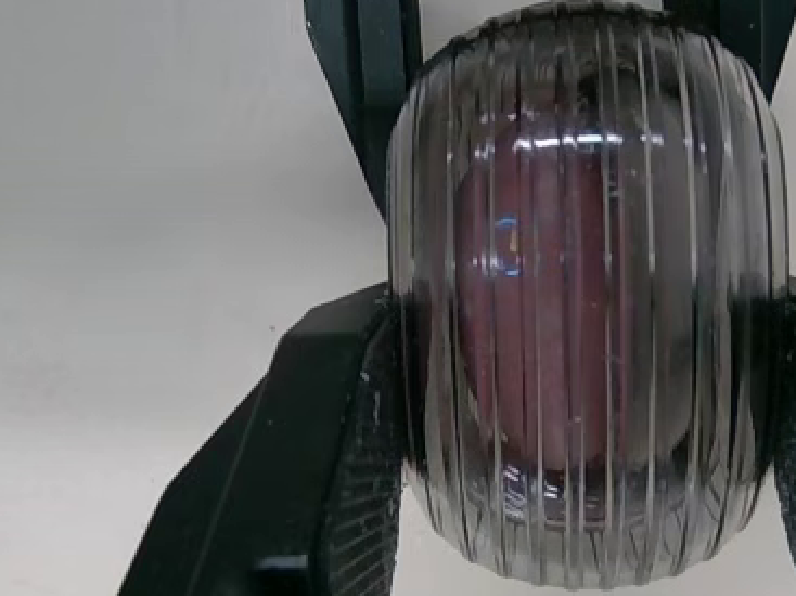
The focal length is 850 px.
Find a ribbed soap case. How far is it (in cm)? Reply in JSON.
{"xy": [588, 291], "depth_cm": 8.0}
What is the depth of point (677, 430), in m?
0.083
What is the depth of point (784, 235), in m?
0.091
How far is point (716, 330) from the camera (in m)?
0.083
